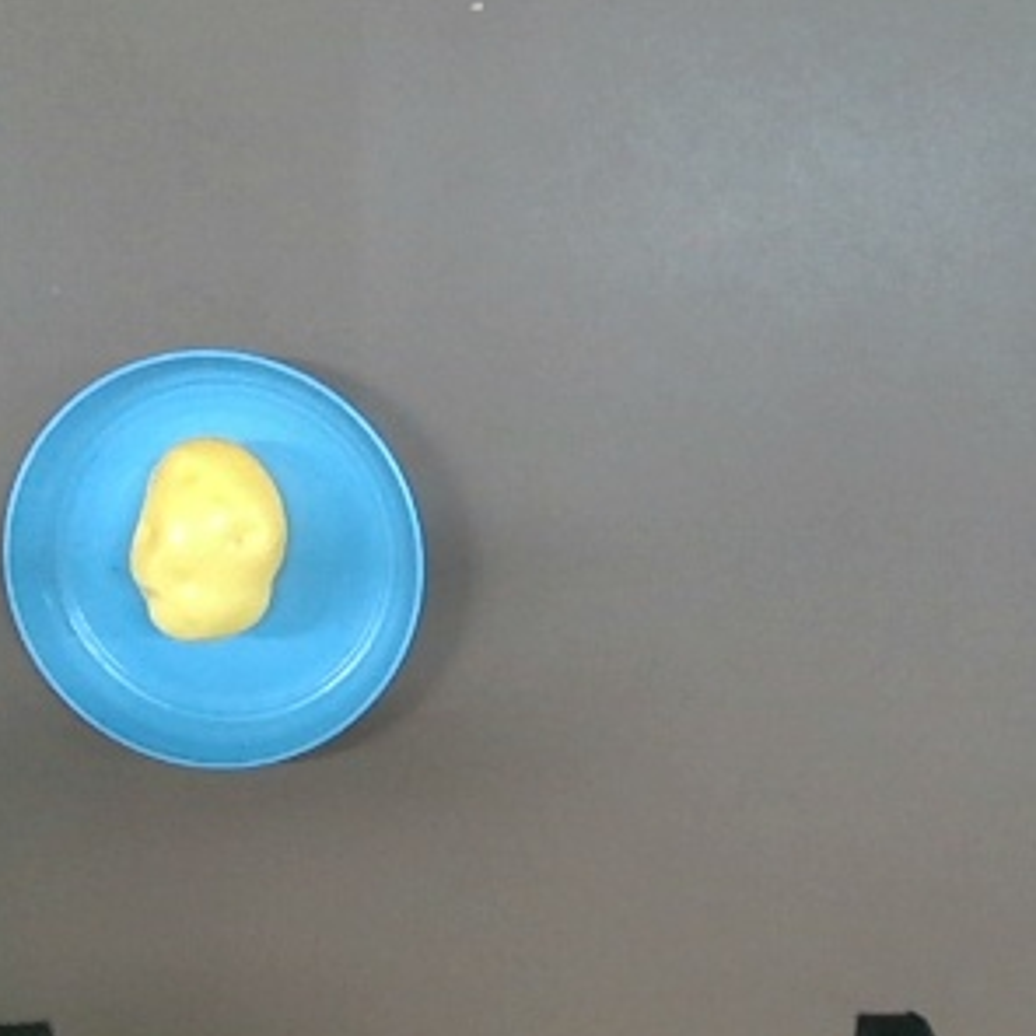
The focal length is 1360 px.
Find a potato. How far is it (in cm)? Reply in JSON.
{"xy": [215, 544], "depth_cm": 59.5}
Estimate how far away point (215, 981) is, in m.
0.682
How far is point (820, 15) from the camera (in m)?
0.609
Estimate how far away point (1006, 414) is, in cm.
63.2
